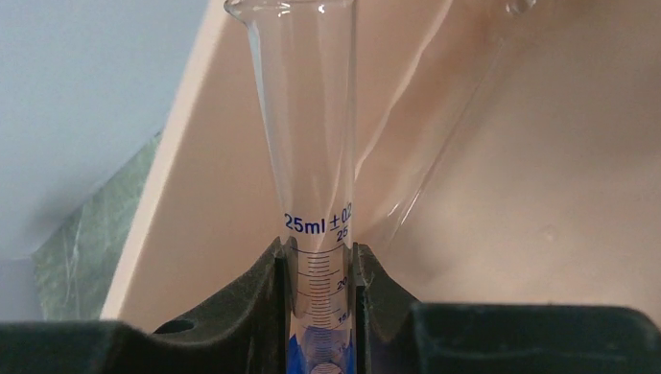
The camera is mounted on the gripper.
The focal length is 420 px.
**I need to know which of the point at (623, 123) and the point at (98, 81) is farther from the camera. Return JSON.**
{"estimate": "point at (98, 81)"}

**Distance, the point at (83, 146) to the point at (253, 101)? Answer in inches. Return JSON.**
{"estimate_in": 12.6}

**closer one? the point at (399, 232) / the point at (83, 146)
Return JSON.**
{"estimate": "point at (399, 232)"}

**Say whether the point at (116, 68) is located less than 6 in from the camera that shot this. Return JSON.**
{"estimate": false}

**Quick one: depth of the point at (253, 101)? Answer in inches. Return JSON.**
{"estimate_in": 5.6}

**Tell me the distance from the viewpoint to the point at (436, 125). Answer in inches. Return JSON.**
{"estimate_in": 8.7}

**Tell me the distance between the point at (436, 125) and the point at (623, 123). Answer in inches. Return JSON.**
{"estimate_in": 3.3}

